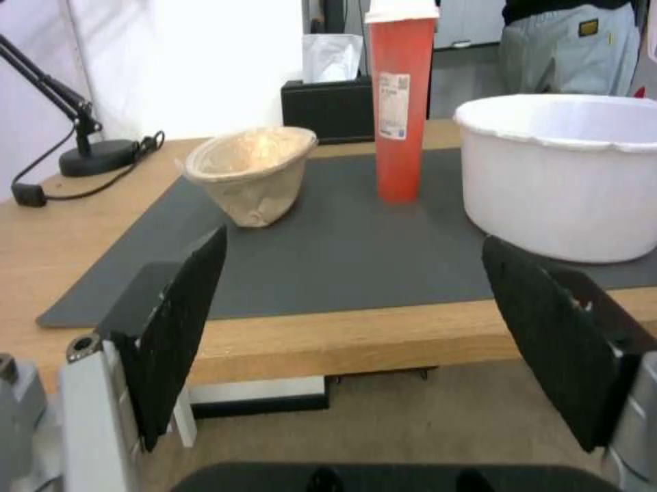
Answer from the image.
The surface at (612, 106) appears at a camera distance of 0.393 m.
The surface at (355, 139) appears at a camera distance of 0.712 m.
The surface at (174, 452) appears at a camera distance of 1.123 m.
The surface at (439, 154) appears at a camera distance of 0.591 m.
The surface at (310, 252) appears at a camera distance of 0.355 m.
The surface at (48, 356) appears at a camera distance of 0.264 m.
